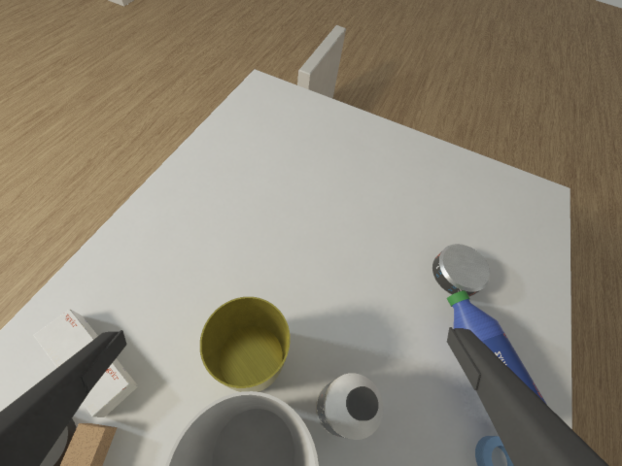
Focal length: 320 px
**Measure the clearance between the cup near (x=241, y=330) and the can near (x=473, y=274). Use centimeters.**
27

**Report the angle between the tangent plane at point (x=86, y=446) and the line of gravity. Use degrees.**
90

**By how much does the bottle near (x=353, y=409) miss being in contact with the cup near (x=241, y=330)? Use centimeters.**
6

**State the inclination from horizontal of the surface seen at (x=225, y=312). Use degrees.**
89

